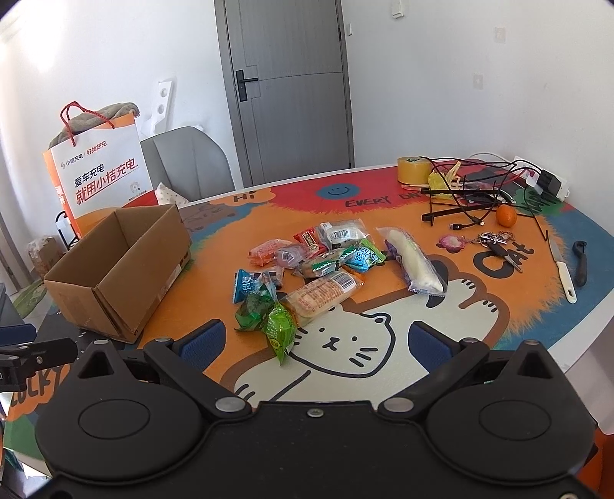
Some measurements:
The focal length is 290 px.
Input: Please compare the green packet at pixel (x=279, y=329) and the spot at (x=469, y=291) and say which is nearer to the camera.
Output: green packet at pixel (x=279, y=329)
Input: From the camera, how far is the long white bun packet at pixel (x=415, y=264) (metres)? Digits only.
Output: 0.332
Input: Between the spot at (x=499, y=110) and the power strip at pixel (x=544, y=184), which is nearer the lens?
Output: power strip at pixel (x=544, y=184)
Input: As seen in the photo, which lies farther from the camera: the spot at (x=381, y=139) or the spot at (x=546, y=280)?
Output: spot at (x=381, y=139)
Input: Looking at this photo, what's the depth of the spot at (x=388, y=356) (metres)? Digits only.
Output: 0.269
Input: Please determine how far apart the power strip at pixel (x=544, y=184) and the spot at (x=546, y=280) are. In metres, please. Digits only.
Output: 0.322
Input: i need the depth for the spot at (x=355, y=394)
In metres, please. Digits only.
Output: 0.239
